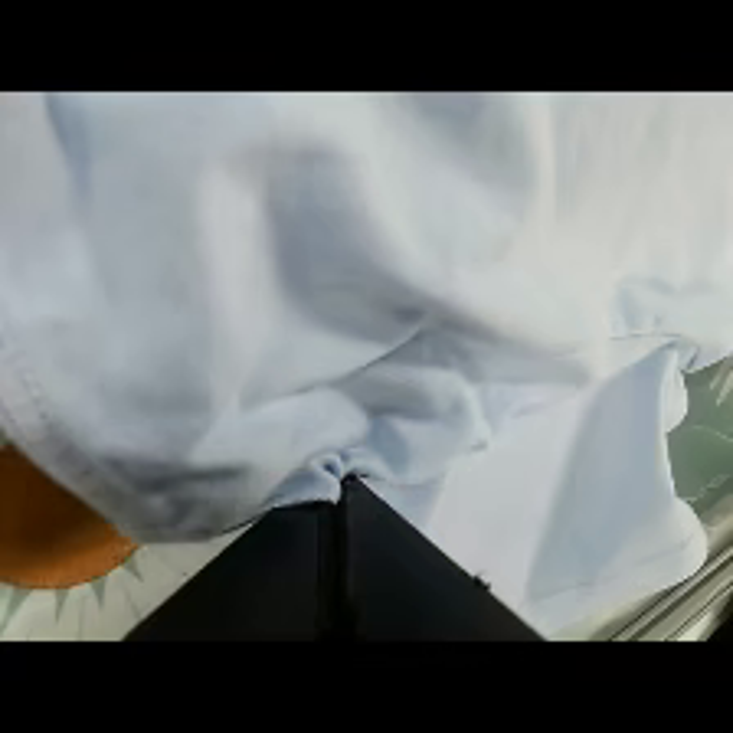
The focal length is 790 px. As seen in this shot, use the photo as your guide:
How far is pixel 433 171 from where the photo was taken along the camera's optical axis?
5.50 inches

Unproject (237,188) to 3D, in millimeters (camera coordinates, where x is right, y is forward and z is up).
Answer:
(-15, 111, 27)

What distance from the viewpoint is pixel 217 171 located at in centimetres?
10.7

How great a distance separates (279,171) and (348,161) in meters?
0.01

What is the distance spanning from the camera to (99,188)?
0.10 metres

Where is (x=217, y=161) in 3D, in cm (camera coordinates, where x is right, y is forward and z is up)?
(-1.7, 10.7, 3.0)

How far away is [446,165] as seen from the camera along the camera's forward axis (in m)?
0.14

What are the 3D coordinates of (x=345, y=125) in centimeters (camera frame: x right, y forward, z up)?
(0.1, 11.7, 3.8)

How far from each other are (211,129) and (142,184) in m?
0.01

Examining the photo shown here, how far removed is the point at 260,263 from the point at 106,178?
27 mm

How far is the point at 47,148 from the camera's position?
0.10m

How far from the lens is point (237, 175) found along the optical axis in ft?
0.36

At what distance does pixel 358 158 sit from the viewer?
121mm

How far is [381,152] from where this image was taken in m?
0.13

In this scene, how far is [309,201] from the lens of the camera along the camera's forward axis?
0.393ft
